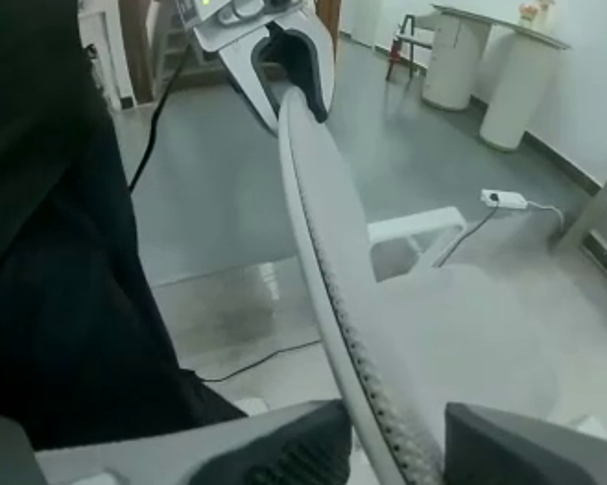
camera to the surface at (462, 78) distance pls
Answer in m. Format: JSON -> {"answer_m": 1.795}
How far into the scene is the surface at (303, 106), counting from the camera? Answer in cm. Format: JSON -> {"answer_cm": 28.1}
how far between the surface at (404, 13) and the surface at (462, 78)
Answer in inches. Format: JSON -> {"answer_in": 76.0}
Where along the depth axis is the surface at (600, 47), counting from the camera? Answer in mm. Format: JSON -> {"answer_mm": 876}
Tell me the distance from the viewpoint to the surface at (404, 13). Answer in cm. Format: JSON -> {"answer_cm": 286.7}
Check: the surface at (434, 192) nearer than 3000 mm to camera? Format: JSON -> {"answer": true}
